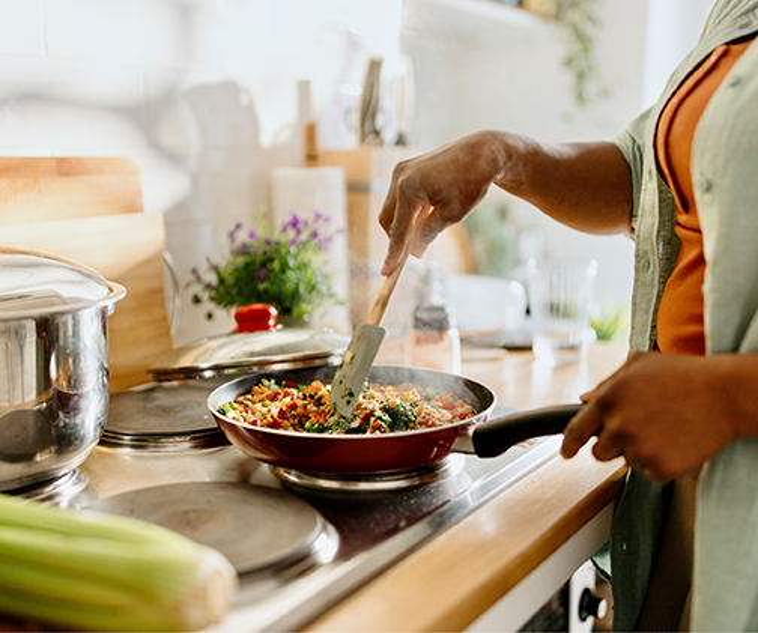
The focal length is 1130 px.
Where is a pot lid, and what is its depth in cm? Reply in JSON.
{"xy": [251, 354], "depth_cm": 120.0}
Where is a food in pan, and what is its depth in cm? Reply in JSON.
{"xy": [366, 411], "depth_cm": 106.8}
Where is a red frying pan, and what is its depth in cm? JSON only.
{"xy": [385, 444], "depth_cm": 97.6}
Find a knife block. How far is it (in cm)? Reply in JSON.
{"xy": [367, 221], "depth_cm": 173.3}
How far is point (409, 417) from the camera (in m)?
1.062
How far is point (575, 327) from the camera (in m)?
1.569
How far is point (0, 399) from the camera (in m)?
0.941
